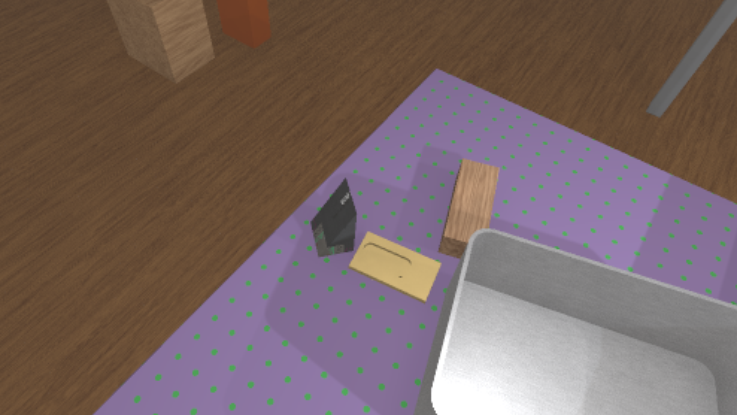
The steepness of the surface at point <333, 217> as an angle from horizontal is 61 deg.
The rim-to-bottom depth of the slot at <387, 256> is 6 mm.
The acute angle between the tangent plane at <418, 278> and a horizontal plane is 0 deg.
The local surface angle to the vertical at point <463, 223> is 90 deg.
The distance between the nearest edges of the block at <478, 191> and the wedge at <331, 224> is 123 mm.
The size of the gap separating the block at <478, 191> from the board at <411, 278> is 19 mm.
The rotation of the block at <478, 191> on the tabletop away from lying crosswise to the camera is 73 deg.
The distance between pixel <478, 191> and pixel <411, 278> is 167 mm.
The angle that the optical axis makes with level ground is 55 deg.
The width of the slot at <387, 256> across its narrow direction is 21 mm.
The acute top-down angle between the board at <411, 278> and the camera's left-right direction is 25 deg.
